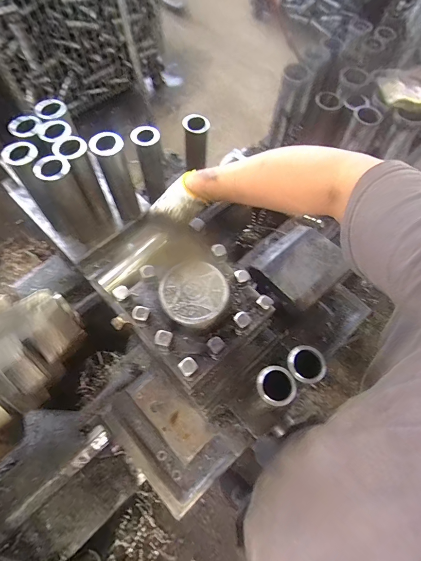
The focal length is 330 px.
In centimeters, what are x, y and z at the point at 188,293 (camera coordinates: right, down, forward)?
(-2.6, 1.5, 39.2)

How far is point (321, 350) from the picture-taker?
618mm

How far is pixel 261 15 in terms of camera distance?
230.6 cm

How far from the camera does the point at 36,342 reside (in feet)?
1.372

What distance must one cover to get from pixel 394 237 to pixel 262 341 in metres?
0.281

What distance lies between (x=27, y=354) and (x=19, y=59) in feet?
5.771

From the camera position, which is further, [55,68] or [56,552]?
[55,68]

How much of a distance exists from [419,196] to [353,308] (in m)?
0.368

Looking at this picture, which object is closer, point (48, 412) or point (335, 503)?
point (335, 503)

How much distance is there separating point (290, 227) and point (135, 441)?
507 millimetres

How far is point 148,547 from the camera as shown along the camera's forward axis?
1131 millimetres

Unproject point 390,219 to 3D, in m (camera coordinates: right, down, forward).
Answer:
(0.163, -0.055, 0.297)

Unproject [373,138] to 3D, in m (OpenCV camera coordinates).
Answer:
(0.340, -0.296, 0.687)

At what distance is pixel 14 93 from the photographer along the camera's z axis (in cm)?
166.6

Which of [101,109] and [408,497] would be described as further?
[101,109]

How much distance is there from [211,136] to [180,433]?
74.85 inches

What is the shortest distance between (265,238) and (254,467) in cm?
91.7

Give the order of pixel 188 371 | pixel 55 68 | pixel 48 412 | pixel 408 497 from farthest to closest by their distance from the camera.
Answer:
1. pixel 55 68
2. pixel 48 412
3. pixel 188 371
4. pixel 408 497

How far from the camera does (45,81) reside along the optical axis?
5.511 ft

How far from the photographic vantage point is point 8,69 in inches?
61.30

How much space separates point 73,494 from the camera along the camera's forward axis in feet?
1.850

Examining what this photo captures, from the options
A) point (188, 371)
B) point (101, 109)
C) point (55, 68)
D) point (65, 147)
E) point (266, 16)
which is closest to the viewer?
point (188, 371)

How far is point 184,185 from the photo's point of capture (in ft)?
1.562
